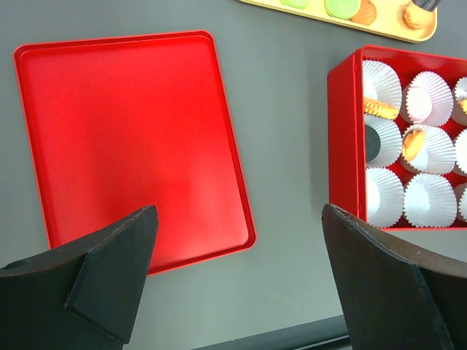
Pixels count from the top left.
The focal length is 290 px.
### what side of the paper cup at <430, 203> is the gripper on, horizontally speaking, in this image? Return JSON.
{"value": "left"}

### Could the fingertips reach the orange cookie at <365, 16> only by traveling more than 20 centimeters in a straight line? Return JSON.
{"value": true}

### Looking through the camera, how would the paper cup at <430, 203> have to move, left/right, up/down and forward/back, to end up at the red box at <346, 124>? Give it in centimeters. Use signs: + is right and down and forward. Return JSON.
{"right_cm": -12.2, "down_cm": -9.3, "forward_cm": -3.8}

